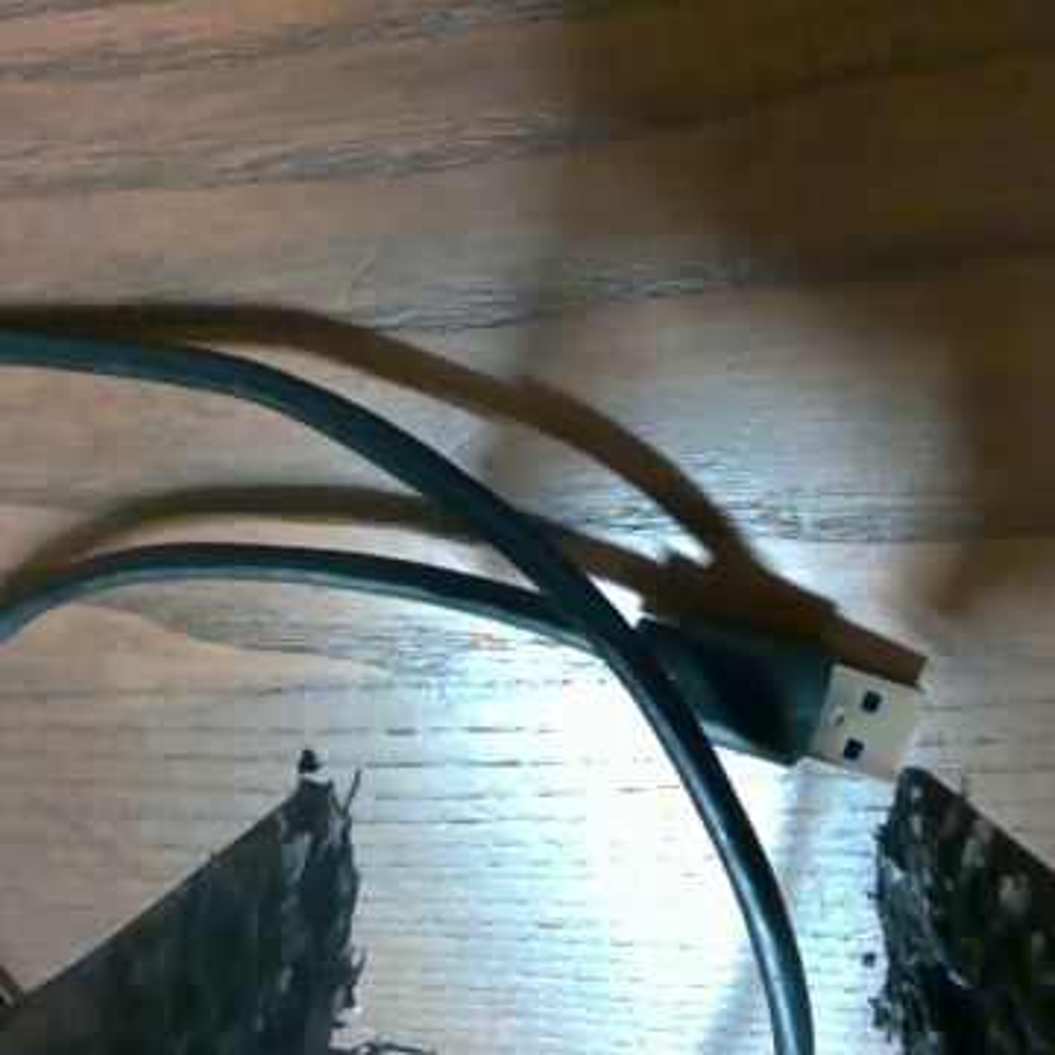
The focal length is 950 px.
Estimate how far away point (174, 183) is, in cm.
10.4
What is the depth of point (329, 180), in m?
0.100
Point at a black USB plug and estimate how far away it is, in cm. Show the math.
Position in the image: (789, 707)
Opposite edges: (664, 661), (910, 740)
Span in pixels = sqrt((910 - 664)^2 + (740 - 661)^2) = 258 px
Actual span ≈ 3.2 cm
Depth = focal length * actual span / span in pixels = 950 * 3.2 / 258 = 11.8 cm
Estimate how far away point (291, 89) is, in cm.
9.7
